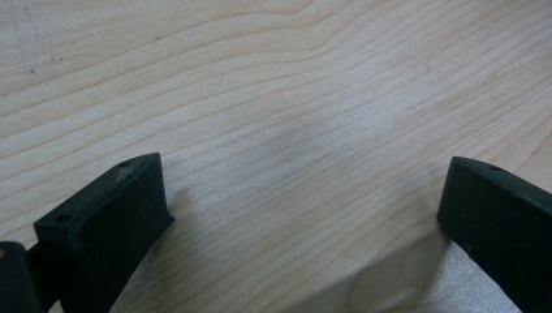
### Between pixel (x=309, y=146) and pixel (x=119, y=300), what's closest to the camera?
pixel (x=119, y=300)

### Between pixel (x=259, y=16) and pixel (x=223, y=198), what's closest to the camera?
pixel (x=223, y=198)

### In this picture, how far from the camera is pixel (x=233, y=73)? I need it in inches.
about 4.8 in

### What's the distance to pixel (x=462, y=55) from the camera position? I need it in inches.
about 5.0 in

### So how far away from us is pixel (x=478, y=61) in this picture? I need it in inches.
about 4.9 in

### How far is pixel (x=233, y=73) away from pixel (x=309, y=146)? I need it in inches.
about 1.8 in

### How far is pixel (x=478, y=61) away from pixel (x=462, y=55)? I need it in inches.
about 0.3 in

